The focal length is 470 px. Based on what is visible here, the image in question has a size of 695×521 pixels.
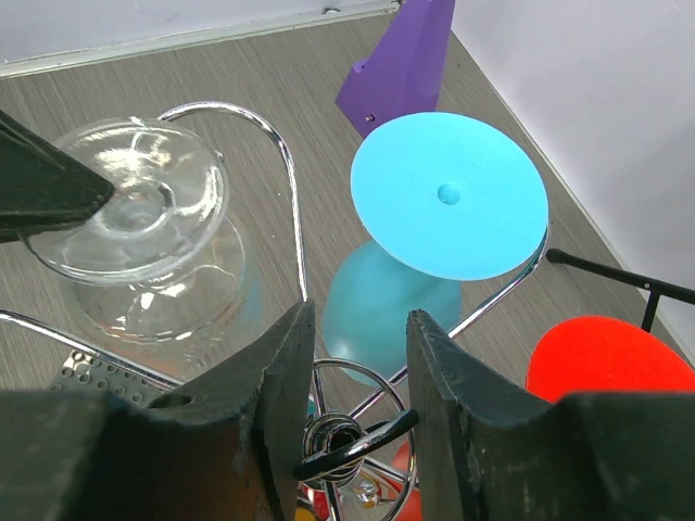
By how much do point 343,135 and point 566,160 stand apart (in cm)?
33.0

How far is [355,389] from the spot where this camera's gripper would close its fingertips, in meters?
0.350

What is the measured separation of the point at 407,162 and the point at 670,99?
0.511m

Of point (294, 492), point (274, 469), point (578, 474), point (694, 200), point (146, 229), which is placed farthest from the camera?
point (694, 200)

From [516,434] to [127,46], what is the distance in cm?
70.4

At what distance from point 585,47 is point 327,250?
0.425 meters

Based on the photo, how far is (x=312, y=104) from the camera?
0.624 meters

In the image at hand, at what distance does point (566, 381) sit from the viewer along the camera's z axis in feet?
0.542

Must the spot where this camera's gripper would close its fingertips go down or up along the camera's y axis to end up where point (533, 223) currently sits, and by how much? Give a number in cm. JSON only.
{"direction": "up", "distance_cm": 3.1}

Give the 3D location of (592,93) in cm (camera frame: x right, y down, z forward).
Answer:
(32.3, -22.0, 60.1)

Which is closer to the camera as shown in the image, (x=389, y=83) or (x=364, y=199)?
(x=364, y=199)

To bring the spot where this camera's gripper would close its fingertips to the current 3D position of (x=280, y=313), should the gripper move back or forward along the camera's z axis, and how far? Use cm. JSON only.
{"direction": "forward", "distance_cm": 34.8}

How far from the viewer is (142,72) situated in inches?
23.15

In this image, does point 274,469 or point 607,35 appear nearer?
point 274,469

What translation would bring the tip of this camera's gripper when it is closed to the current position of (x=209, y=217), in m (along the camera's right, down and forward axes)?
(-0.044, -0.030, -0.012)

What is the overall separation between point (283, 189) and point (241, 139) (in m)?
0.084

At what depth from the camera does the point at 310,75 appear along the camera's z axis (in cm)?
64.6

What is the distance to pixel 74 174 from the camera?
0.432 ft

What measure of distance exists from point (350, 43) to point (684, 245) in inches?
20.85

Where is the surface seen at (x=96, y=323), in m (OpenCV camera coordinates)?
(-0.086, 0.022, 0.165)

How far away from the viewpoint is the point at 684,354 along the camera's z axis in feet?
1.943

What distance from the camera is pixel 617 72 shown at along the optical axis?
0.564 meters

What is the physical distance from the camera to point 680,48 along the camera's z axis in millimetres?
495

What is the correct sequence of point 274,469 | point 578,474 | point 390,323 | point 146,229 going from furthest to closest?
point 390,323
point 146,229
point 274,469
point 578,474

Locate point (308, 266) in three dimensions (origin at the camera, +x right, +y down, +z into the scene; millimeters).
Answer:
(-42, 7, 526)

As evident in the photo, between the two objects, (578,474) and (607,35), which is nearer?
(578,474)

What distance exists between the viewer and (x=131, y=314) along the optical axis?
159 millimetres
